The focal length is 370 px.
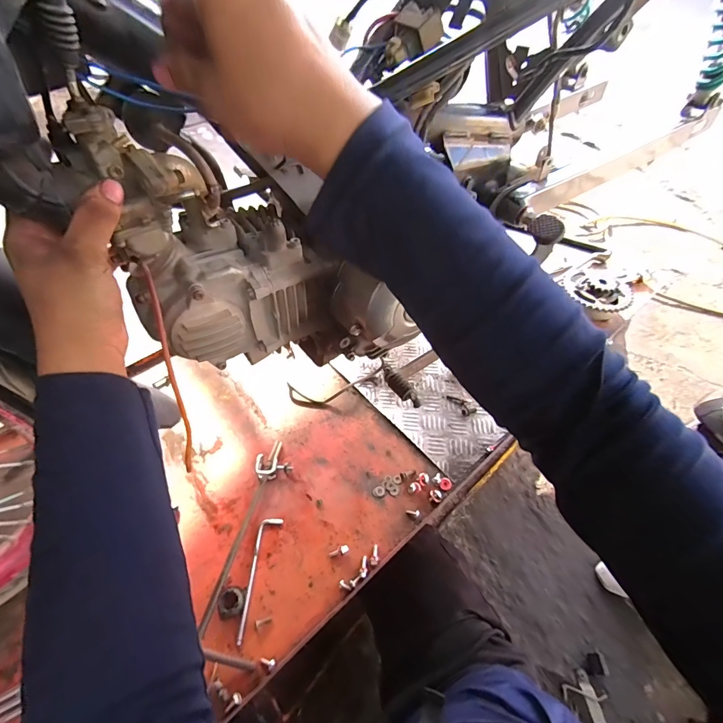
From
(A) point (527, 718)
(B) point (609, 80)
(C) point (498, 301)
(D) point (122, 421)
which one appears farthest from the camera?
(B) point (609, 80)

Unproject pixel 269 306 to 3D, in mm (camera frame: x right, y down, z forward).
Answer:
(-93, -56, 374)

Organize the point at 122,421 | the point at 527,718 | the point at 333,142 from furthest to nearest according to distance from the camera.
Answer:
1. the point at 527,718
2. the point at 122,421
3. the point at 333,142

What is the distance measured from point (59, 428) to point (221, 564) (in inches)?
14.75

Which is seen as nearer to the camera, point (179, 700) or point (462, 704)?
point (179, 700)

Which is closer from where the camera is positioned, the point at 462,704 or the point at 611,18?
the point at 611,18

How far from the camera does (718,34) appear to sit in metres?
0.466

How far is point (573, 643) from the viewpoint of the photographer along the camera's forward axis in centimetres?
77.4

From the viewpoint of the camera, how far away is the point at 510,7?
320 mm

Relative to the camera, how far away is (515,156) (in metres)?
0.676

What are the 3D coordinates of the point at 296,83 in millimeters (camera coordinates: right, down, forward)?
(-31, -130, 172)

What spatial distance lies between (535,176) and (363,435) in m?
0.462

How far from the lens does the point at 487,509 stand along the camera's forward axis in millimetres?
949

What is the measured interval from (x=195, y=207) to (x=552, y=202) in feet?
4.157

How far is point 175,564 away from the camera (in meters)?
0.257

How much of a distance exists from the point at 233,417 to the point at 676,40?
2.964ft

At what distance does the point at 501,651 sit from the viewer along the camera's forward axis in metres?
0.546

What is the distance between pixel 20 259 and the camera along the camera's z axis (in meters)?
0.241

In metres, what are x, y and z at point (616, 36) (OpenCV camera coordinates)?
(0.277, -0.352, 0.399)

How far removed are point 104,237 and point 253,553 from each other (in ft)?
1.485

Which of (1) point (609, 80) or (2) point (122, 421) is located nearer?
(2) point (122, 421)

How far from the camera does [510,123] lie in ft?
1.508

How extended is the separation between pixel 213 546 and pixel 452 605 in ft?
1.257
